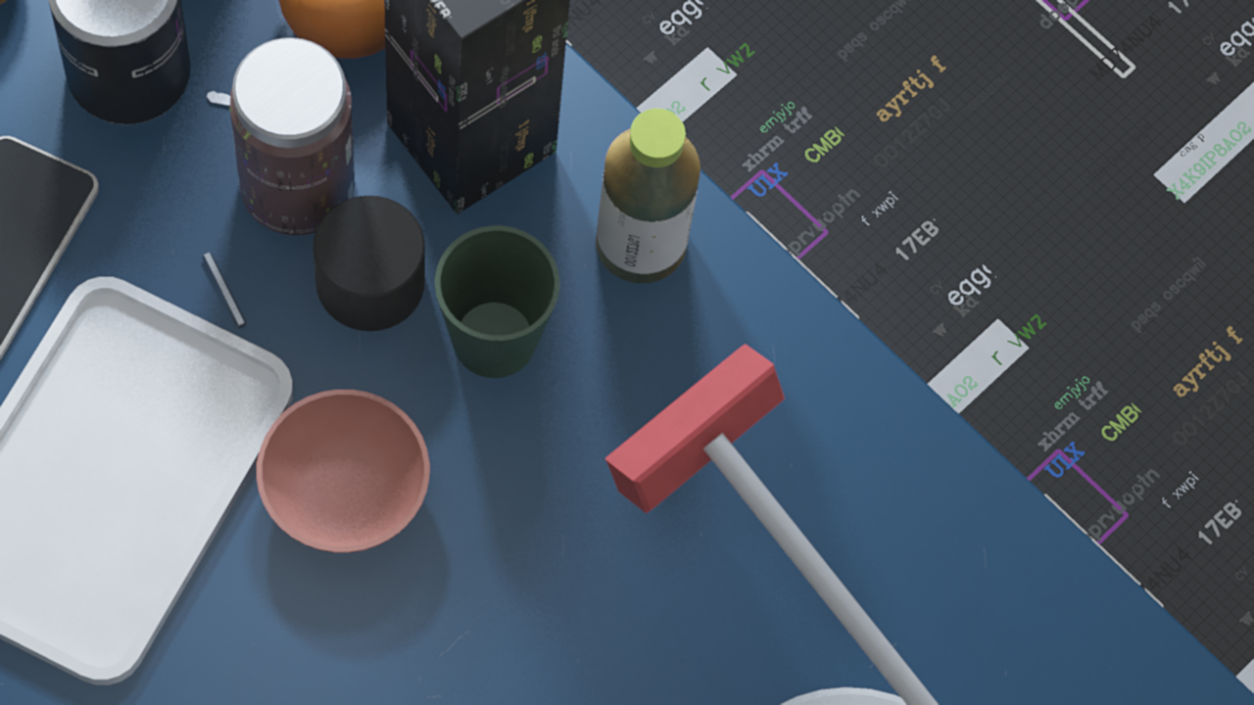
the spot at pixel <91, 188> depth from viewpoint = 1.90 m
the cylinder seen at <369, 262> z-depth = 1.85 m
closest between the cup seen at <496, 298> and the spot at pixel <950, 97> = The cup seen at <496, 298>
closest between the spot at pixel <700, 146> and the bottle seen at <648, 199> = The bottle seen at <648, 199>
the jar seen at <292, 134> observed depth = 1.79 m
